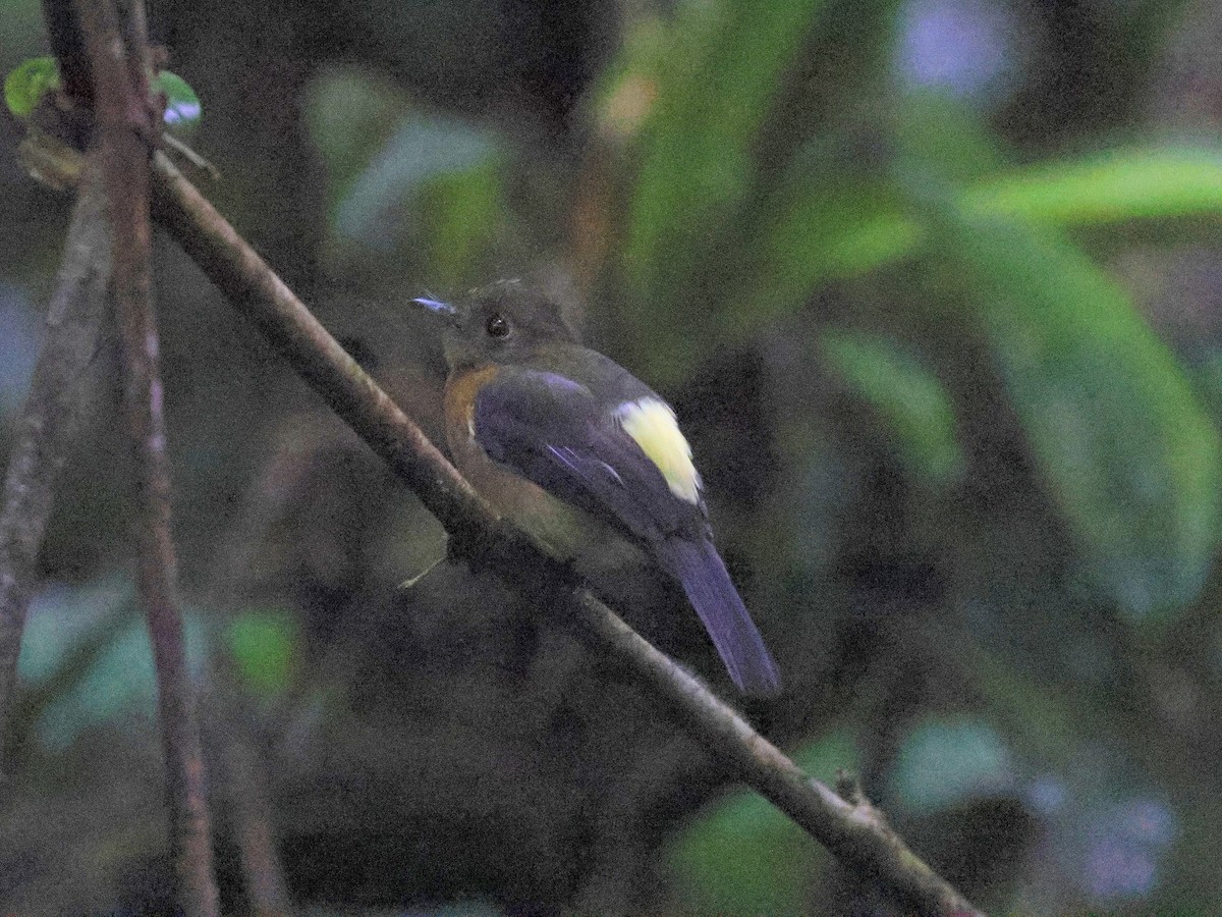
**Question:** how long is the thing, the perched bird @ (585,453)
Answer in a sentence.
**Answer:** I make the perched bird @ (585,453) about 11.0cm.

**Question:** For my lab report, what is the width of the perched bird @ (585,453)? Tell me briefly.
**Answer:** About 4.1cm, judging by the image.

**Question:** Estimate the camera's range to the perched bird @ (585,453). Answer in a sentence.
**Answer:** That's 43.2cm.

